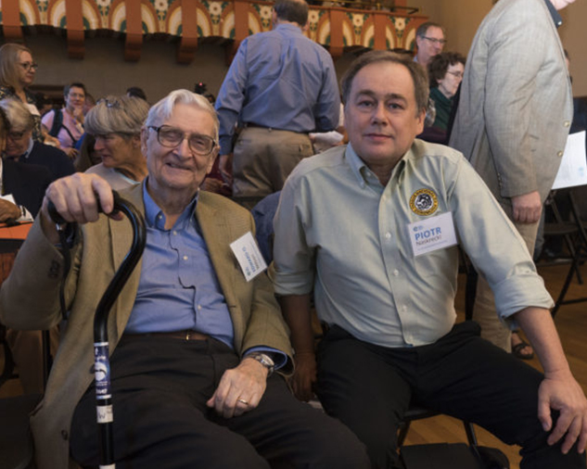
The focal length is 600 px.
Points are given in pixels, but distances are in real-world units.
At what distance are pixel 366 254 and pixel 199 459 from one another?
72 centimetres

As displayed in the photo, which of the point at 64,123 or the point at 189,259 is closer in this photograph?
the point at 189,259

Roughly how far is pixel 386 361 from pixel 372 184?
1.63 feet

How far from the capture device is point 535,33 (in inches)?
86.9

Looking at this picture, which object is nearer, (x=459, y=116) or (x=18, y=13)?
(x=459, y=116)

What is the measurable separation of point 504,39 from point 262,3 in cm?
995

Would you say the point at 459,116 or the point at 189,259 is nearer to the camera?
the point at 189,259

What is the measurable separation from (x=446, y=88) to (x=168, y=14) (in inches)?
328

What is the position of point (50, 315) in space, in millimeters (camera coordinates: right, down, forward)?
(-569, 190, 1410)

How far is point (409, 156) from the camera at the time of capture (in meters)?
1.72

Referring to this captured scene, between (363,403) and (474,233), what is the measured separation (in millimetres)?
547

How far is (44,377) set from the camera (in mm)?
1657

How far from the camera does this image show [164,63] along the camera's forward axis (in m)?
11.9

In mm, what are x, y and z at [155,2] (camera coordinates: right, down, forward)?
(-2482, -4172, 10825)

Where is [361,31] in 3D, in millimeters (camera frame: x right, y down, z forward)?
(1370, -4099, 12183)

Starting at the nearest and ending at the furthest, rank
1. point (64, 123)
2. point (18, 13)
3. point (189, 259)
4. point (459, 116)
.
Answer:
point (189, 259) < point (459, 116) < point (64, 123) < point (18, 13)

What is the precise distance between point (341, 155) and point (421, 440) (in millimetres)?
1231

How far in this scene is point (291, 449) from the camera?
1.32 meters

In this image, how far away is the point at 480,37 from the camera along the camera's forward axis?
90.9 inches

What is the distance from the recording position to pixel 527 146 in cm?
221

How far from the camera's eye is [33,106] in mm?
4330

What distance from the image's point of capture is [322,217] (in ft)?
5.62

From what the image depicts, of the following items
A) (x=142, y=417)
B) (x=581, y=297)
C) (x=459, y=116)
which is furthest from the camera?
(x=581, y=297)
